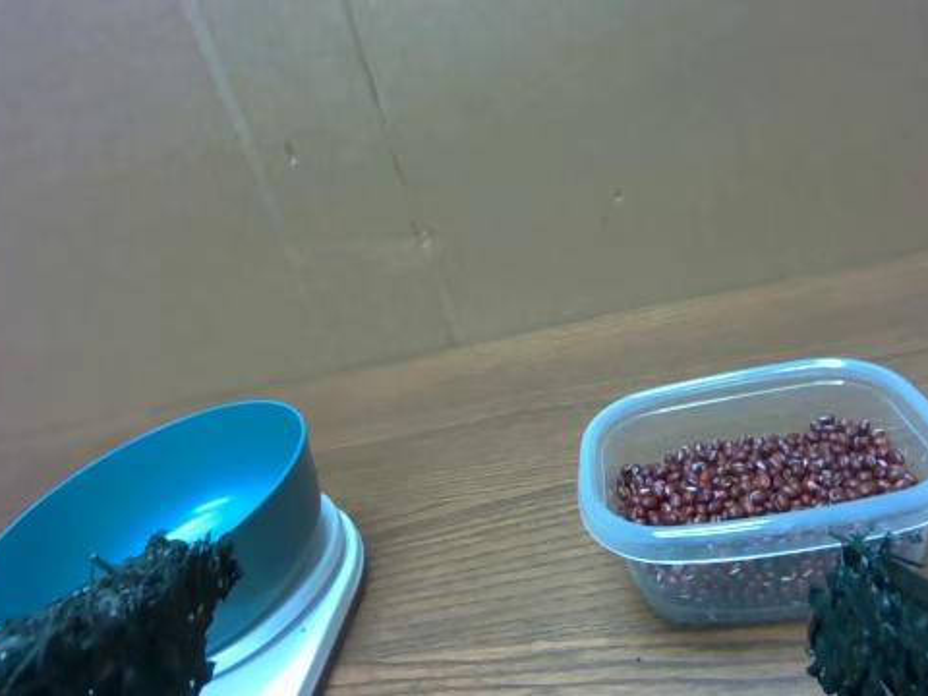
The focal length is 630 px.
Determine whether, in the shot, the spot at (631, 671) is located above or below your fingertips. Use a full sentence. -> In the shot, the spot at (631, 671) is below the fingertips.
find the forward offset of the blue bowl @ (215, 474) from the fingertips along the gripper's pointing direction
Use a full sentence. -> Along the tool axis, the blue bowl @ (215, 474) sits beyond the tool tip by 25.9 centimetres.
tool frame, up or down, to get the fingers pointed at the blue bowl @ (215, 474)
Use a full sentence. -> For pointing at the blue bowl @ (215, 474), the required vertical shift in the tool frame is down.
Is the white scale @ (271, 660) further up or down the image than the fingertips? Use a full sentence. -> In the image, the white scale @ (271, 660) appears further down.
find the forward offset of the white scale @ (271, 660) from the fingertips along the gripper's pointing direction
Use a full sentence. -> Along the tool axis, the white scale @ (271, 660) sits beyond the tool tip by 14.3 centimetres.
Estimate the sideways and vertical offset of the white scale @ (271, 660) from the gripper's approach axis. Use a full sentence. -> In gripper coordinates, pointing the fingers straight at the white scale @ (271, 660) calls for a shift of 12.7 centimetres to the left and 19.8 centimetres down.
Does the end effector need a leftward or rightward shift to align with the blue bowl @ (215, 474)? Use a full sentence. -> Horizontally, the blue bowl @ (215, 474) is offset from the gripper to the left.
